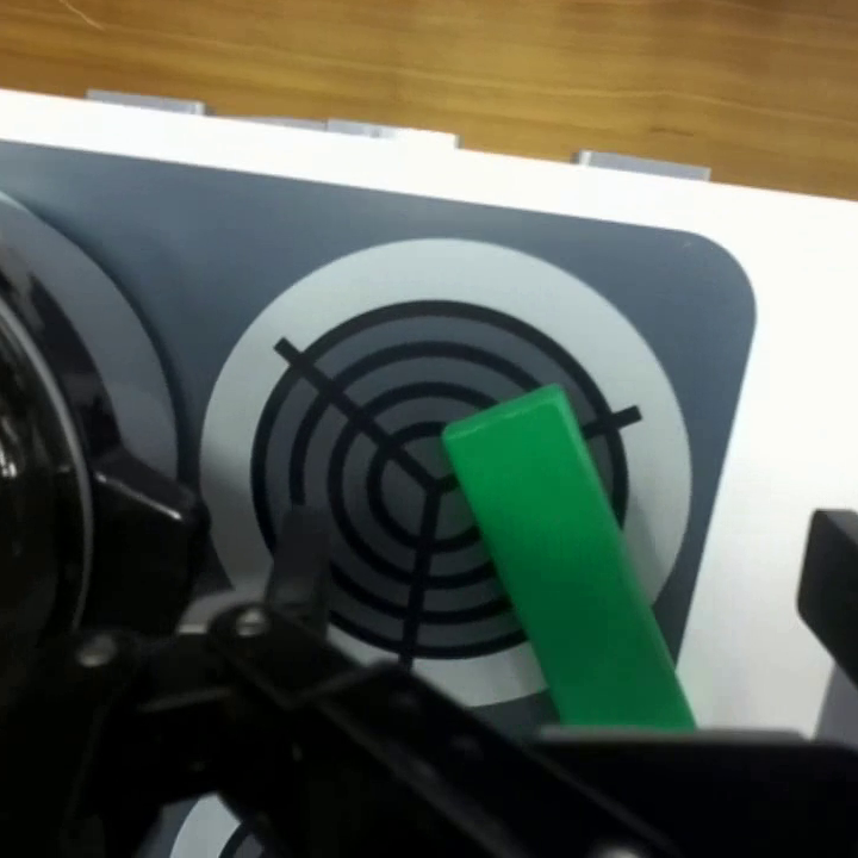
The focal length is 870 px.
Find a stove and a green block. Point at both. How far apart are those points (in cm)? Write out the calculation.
Stove: pixel (205, 219), depth ≈ 20.4 cm
Green block: pixel (564, 560), depth ≈ 19.6 cm
Difference in the image plane ≈ 11.4 cm
Depth difference = 20.4 - 19.6 = 0.8 cm
Straight-line distance = sqrt(difference in the image plane^2 + depth difference^2) = sqrt(11.4^2 + 0.8^2) = 11.4 cm
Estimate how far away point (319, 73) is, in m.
0.69
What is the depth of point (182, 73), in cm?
70.1
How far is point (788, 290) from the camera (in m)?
0.19
